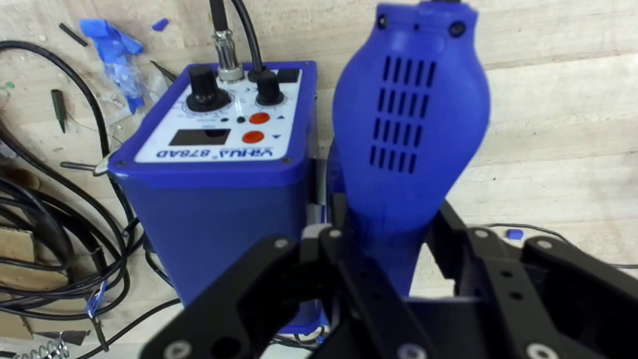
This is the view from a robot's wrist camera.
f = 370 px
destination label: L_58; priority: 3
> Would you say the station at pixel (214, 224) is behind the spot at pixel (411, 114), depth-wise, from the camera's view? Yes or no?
yes
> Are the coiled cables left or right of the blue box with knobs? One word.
Left
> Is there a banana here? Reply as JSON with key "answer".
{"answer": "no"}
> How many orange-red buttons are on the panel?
There are two orange-red buttons.
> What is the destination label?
It is L_58
